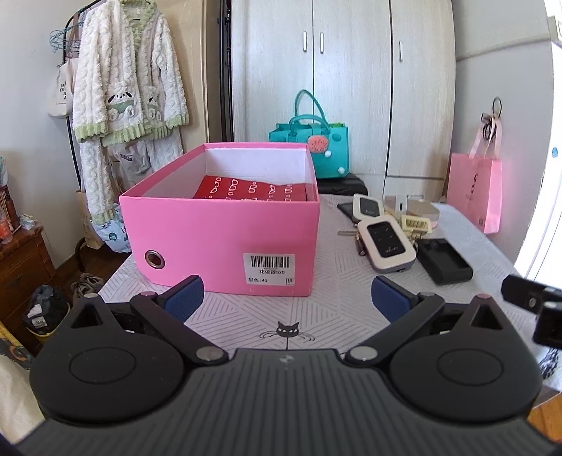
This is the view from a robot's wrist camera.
The vector from the fluffy robe @ (126, 77) to the pink open box @ (225, 239) has a length of 970 mm.
Comparing the black case @ (444, 261) and the fluffy robe @ (126, 77), the smaller distance from the camera belongs to the black case.
Measured point to point, the spot at (332, 303) and the black case @ (444, 261) are 175 mm apart.
Weighing the red patterned box @ (251, 191) against the pink open box @ (225, 239) for camera distance, the nearer is the pink open box.
The actual distance between the red patterned box @ (251, 191) and the spot at (172, 183) is close to 159 mm.
For the spot at (312, 107) versus the spot at (172, 183), closer to the camera is the spot at (172, 183).
